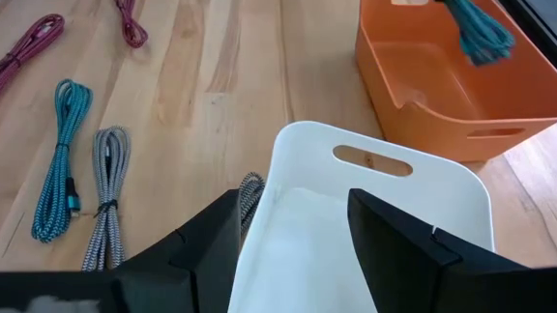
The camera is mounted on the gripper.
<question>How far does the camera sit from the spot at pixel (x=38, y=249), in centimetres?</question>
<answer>about 23.0 centimetres</answer>
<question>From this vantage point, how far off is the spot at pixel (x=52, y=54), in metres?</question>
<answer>about 0.347 metres</answer>
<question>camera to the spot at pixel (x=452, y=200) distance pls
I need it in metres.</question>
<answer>about 0.228 metres</answer>
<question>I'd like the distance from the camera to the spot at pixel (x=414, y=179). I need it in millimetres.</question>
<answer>about 225 millimetres</answer>
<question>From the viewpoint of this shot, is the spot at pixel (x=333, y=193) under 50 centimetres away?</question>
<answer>yes</answer>
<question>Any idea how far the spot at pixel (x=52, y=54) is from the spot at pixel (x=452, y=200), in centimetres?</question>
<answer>about 42.4 centimetres</answer>
